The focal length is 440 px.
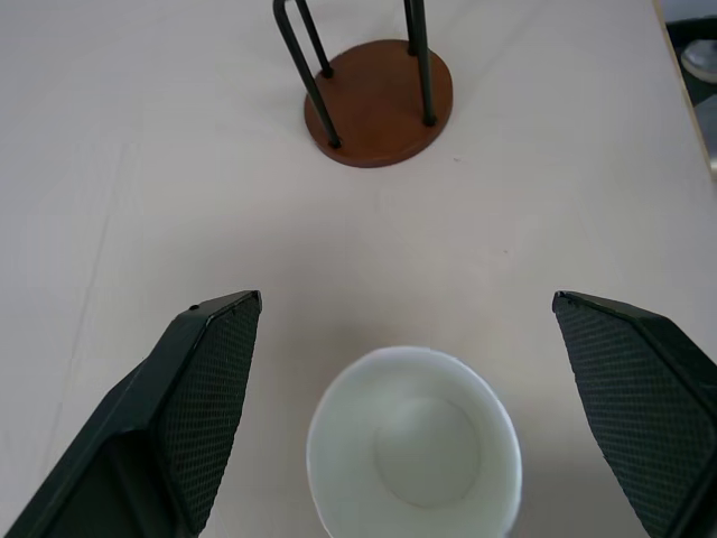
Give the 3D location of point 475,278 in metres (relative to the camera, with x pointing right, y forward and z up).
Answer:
(0.064, 0.243, -0.005)

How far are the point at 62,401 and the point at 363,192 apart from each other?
237mm

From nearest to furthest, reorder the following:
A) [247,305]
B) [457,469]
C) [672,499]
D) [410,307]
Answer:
1. [672,499]
2. [247,305]
3. [457,469]
4. [410,307]

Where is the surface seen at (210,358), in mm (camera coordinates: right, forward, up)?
(-25, 73, -15)

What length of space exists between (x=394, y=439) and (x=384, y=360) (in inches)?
2.63

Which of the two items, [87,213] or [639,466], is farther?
[87,213]

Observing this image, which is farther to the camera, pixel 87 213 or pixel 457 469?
pixel 87 213

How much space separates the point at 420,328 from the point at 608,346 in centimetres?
16.0

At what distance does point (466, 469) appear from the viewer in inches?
7.52

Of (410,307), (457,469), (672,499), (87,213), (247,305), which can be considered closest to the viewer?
(672,499)

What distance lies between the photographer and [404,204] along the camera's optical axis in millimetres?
267

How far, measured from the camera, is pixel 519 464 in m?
0.129

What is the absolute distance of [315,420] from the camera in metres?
0.146

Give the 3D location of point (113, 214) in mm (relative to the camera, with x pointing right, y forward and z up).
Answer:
(-178, 317, 40)

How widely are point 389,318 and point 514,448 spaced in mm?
122

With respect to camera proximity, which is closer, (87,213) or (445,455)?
(445,455)

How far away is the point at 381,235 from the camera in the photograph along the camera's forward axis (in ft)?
0.865

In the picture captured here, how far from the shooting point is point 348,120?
0.284 metres

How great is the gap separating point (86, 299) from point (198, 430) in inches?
11.26

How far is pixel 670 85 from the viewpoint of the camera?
0.261m

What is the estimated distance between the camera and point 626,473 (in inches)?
3.00

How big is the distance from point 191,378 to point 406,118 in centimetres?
24.3

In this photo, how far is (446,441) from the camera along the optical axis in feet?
0.658
